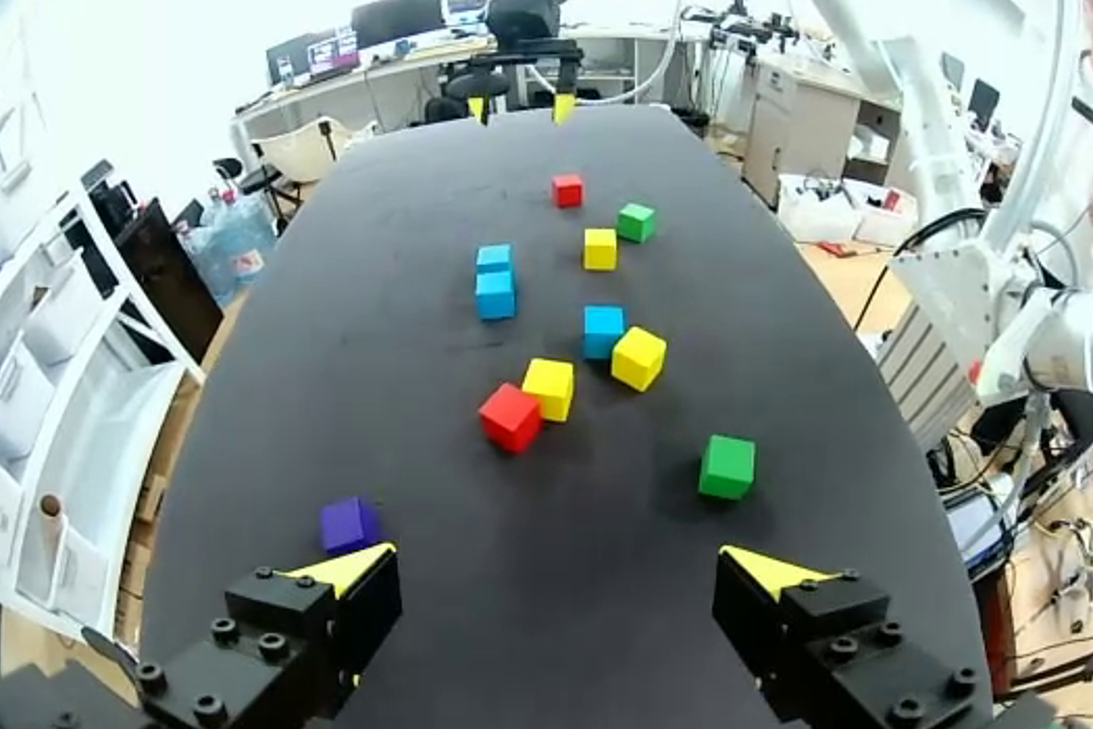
is the purple cube located at <352, 528> left or right of the green cube located at <731, 457> in this picture? Format: JSON -> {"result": "left"}
The blue cube located at <606, 321> is the destination. Which way should the purple cube located at <352, 528> be pushed: left or right? Format: JSON -> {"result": "right"}
From the purple cube located at <352, 528>, is the red cube located at <509, 415> down or up in the frame? Format: JSON -> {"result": "up"}
In the image, is the green cube located at <731, 457> up or down from the blue cube located at <606, 321>? Format: JSON -> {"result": "down"}
